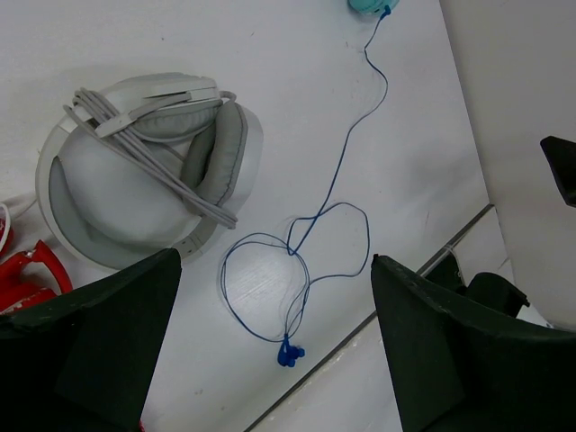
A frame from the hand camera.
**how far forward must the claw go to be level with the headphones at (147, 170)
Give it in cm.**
About 13.8 cm, forward only.

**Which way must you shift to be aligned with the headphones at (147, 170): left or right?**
The answer is left.

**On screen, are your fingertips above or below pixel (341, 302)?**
In the picture, the fingertips are above pixel (341, 302).

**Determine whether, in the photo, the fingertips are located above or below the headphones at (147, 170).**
In the photo, the fingertips are below the headphones at (147, 170).

